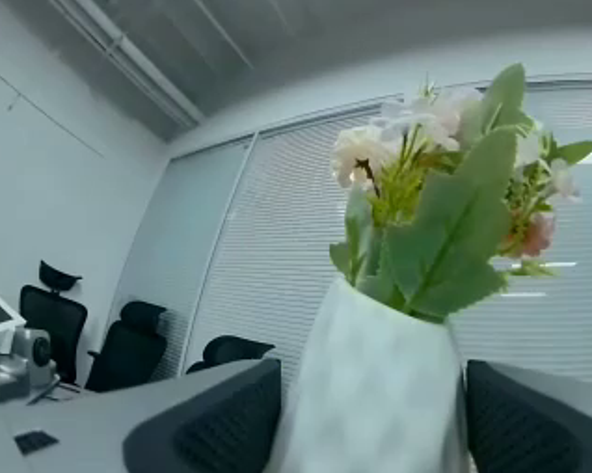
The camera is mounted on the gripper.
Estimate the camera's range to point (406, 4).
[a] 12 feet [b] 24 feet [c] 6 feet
c
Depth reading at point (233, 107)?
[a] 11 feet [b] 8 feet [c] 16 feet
b
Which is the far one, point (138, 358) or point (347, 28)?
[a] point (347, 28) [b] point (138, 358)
a
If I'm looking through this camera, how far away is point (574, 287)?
2 feet
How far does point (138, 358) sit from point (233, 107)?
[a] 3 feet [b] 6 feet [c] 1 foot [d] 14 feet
b
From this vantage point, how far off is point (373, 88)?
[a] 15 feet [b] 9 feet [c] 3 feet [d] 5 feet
d
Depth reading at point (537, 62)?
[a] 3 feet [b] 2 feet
a
